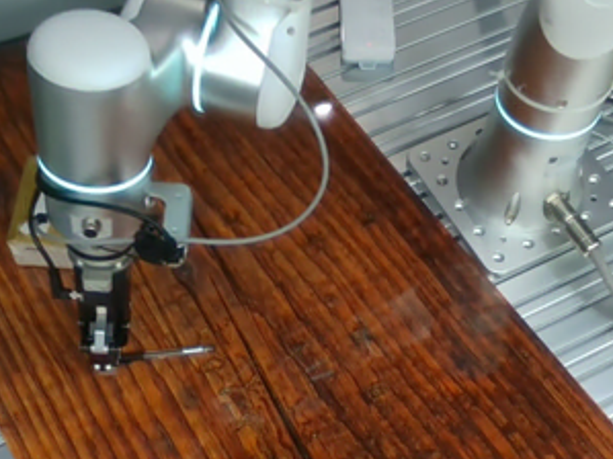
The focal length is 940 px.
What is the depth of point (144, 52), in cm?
74.2
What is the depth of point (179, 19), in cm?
80.9
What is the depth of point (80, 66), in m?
0.718
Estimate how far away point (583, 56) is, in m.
0.969
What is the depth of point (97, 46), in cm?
71.1
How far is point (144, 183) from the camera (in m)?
0.854
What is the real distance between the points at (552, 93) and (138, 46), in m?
0.492
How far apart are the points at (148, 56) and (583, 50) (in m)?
0.464
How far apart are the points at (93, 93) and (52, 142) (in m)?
0.073
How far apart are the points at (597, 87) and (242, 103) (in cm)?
41.1
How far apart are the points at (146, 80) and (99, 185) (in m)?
0.103
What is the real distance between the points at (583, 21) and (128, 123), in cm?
46.5
